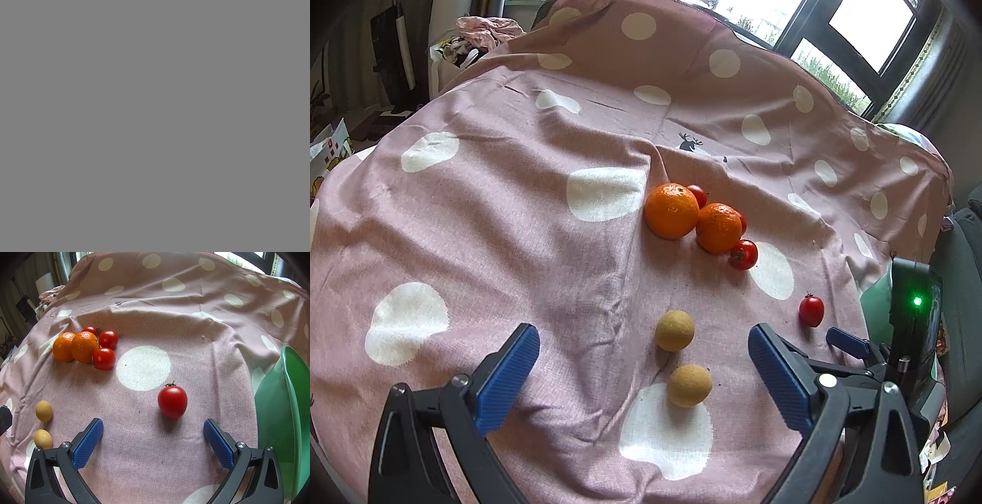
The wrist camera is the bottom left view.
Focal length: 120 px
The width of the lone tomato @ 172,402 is 2.9cm.
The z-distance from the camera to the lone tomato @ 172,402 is 9.8cm.
